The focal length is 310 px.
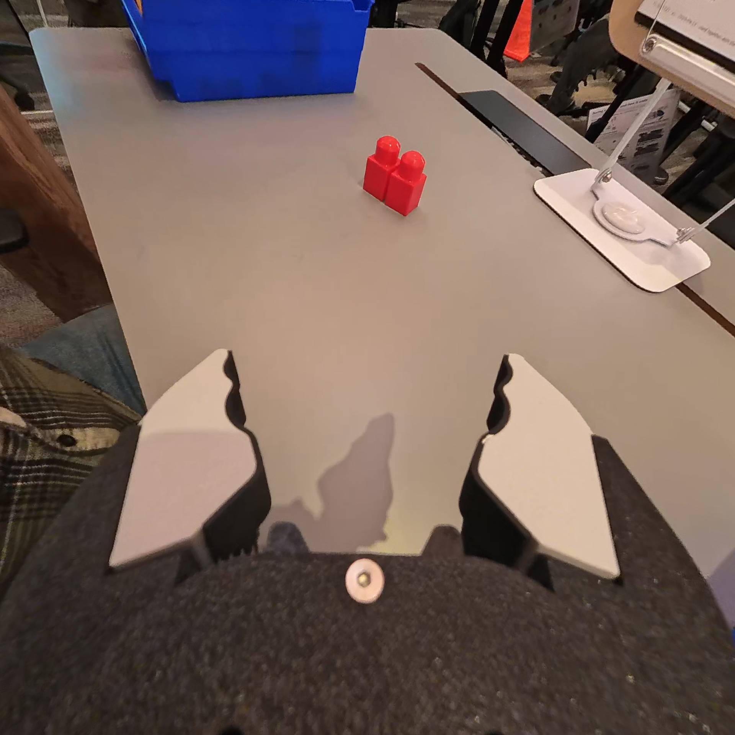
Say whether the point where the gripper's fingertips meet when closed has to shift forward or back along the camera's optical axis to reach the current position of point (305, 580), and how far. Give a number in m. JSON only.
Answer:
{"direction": "back", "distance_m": 0.095}

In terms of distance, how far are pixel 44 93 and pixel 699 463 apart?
2.718m

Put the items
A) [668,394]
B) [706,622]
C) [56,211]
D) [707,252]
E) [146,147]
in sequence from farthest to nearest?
[56,211] > [707,252] > [146,147] > [668,394] > [706,622]

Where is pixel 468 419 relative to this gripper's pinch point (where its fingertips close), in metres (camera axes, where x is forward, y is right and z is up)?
(0.118, 0.086, -0.053)

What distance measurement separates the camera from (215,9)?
349 mm

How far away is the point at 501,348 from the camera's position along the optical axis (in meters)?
0.302

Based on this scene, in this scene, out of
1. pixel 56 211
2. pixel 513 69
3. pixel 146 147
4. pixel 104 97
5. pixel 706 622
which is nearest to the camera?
pixel 706 622

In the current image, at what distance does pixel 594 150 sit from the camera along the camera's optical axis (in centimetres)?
53.7

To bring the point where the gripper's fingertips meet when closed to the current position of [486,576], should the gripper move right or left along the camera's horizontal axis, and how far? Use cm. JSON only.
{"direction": "right", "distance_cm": 1.9}

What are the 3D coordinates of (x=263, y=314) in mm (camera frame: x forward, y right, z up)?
(278, -94, 48)

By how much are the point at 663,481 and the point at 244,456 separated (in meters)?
0.345

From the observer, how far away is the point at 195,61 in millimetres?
381

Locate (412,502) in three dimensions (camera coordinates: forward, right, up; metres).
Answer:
(0.223, 0.033, -0.098)

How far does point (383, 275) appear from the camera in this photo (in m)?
0.323

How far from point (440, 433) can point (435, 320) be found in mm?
114

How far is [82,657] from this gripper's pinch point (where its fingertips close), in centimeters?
11.9

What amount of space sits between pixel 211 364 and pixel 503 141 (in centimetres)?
60.5

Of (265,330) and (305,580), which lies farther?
(265,330)

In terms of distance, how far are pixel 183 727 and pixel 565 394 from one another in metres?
0.326

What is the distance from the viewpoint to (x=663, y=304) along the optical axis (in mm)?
370

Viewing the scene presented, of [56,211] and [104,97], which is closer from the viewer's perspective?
[104,97]

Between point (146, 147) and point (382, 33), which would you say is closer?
point (146, 147)

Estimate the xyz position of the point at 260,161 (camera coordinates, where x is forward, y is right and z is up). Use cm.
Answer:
(37.9, -13.1, 25.3)

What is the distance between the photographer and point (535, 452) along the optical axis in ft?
0.253

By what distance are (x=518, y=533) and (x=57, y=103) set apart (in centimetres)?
61.7

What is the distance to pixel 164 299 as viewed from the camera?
27.0 cm

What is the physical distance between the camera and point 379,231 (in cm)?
35.4
